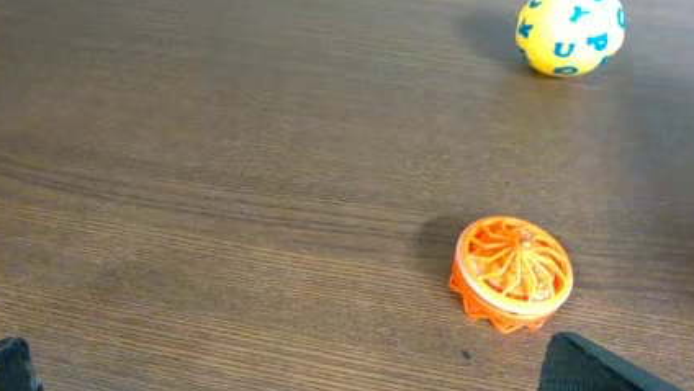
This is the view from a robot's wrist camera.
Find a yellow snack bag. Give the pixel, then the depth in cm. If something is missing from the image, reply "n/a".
n/a
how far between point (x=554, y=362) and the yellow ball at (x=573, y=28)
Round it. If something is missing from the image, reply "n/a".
31 cm
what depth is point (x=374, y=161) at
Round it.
32 cm
